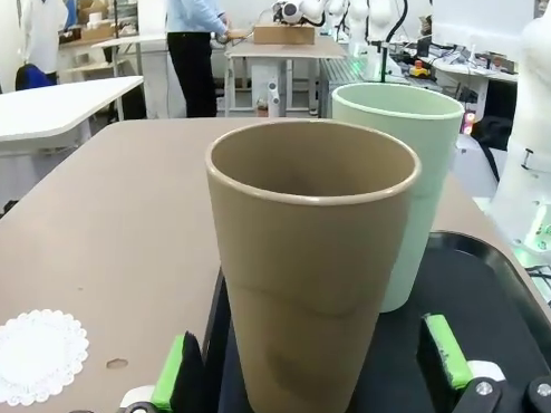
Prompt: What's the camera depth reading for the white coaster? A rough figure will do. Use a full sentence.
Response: Measured from the camera, the white coaster is 25 centimetres away.

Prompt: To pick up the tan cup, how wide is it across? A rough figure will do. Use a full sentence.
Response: A grasp on the tan cup requires a jaw opening of about 7 centimetres.

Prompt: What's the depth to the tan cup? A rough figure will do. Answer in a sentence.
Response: The distance between the camera and the tan cup comes out to 20 centimetres.

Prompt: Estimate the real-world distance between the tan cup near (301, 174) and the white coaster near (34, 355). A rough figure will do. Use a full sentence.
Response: Measured in 3D, the distance from the tan cup near (301, 174) to the white coaster near (34, 355) is 24 centimetres.

